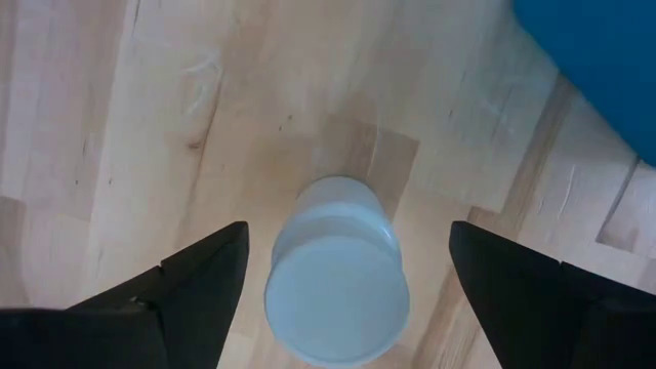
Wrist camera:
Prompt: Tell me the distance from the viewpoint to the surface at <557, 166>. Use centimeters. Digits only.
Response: 13.9

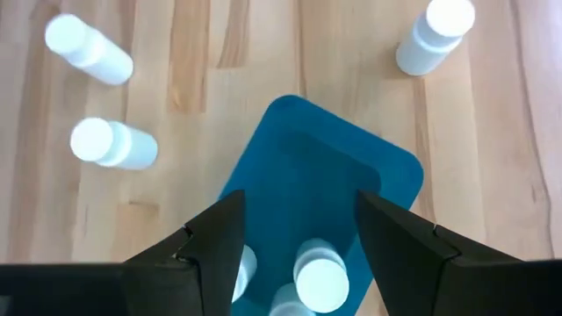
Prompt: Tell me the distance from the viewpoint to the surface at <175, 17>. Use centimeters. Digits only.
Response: 31.3

